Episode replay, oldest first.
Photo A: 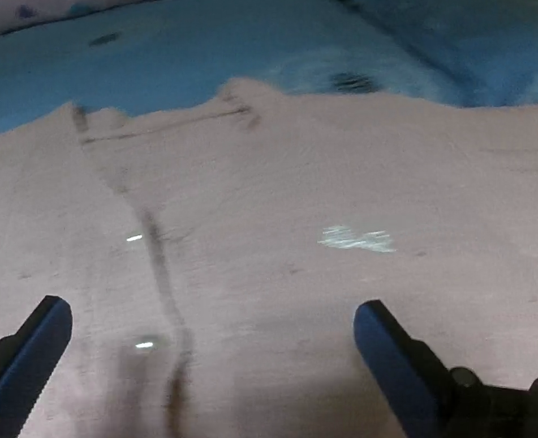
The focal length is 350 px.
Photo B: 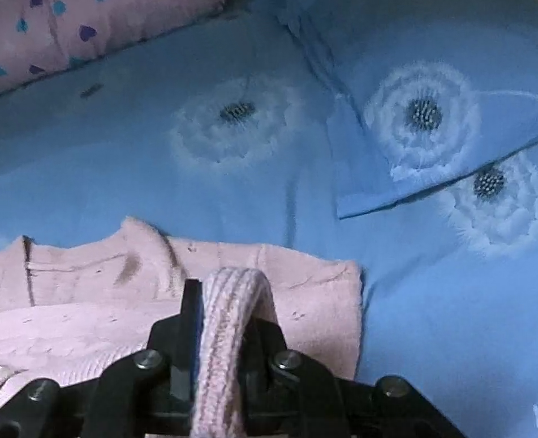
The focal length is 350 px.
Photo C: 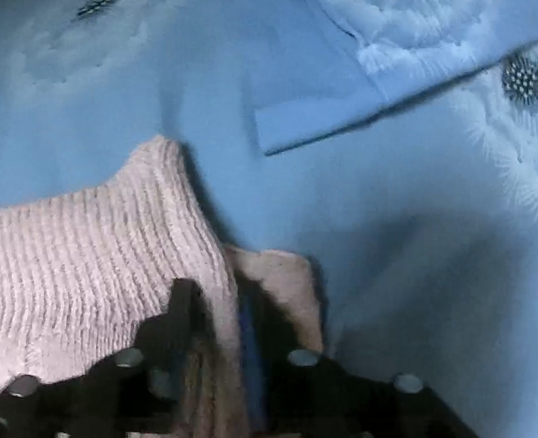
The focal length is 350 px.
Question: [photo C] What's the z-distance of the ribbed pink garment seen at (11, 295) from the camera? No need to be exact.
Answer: 12 centimeters.

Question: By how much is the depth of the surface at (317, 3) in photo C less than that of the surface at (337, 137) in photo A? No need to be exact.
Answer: 9 centimeters.

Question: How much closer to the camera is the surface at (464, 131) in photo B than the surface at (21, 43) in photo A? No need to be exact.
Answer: 16 centimeters.

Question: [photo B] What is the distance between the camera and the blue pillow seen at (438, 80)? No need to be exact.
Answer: 30 centimeters.

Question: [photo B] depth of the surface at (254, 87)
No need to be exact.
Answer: 47 centimeters.

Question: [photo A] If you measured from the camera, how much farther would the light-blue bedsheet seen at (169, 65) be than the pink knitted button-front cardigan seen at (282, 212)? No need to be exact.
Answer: 14 centimeters.

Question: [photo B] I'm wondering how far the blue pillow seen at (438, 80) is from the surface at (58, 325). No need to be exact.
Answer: 43 centimeters.

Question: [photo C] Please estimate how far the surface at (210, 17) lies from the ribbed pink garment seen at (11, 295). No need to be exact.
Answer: 19 centimeters.

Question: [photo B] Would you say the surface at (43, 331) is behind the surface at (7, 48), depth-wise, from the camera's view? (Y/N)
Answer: N.

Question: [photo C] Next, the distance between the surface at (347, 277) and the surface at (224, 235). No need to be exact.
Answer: 5 centimeters.

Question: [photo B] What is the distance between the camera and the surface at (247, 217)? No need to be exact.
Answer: 33 centimeters.

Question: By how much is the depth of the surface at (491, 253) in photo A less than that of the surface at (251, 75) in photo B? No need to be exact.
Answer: 31 centimeters.

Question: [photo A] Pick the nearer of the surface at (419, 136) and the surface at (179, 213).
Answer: The surface at (179, 213).

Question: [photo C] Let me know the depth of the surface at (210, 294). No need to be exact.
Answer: 11 centimeters.

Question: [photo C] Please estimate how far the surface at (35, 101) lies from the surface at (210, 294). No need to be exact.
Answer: 20 centimeters.

